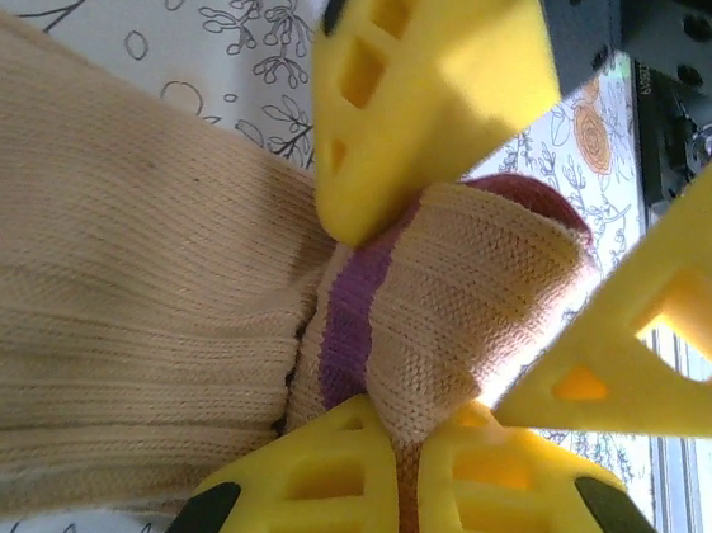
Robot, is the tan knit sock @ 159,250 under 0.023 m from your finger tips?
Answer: No
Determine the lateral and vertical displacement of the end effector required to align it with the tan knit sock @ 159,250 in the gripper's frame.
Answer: 0.044 m left, 0.032 m up
